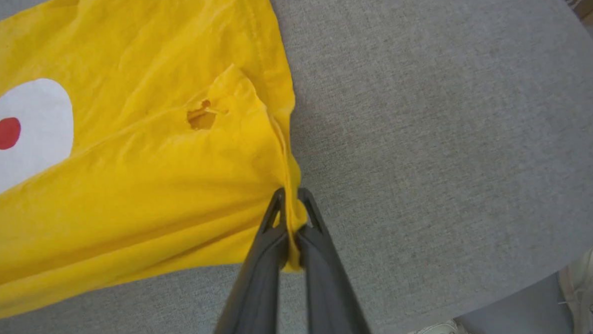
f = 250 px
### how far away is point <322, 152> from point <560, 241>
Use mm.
150 millimeters

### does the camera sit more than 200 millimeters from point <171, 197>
No

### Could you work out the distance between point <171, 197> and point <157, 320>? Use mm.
71 millimeters

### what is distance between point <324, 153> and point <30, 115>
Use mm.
193 millimeters

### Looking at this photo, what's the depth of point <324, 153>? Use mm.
145 millimeters

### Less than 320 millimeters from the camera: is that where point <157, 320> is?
Yes

